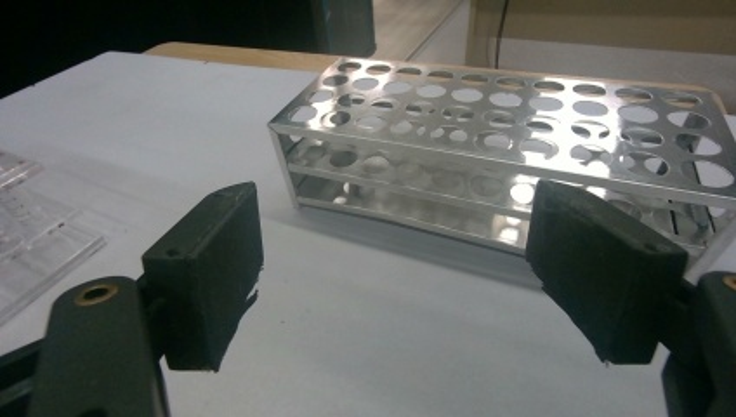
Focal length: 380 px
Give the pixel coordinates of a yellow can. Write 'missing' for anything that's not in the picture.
missing
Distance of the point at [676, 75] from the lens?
1.82 m
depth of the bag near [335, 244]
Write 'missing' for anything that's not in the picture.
missing
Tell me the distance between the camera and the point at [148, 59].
0.55 m
